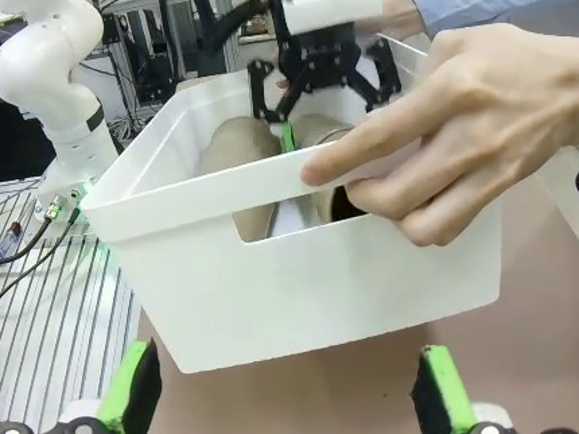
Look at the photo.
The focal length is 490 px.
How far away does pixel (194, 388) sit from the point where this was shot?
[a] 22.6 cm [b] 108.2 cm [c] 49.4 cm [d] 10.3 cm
c
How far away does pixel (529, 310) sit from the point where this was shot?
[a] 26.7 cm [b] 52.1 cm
b
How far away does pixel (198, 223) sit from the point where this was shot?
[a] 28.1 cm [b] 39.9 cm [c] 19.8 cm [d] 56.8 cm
a
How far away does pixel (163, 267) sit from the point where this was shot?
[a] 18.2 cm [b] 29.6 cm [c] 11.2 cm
b
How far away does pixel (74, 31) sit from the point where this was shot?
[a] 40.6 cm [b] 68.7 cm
b
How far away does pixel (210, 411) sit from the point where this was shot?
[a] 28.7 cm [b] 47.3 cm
b
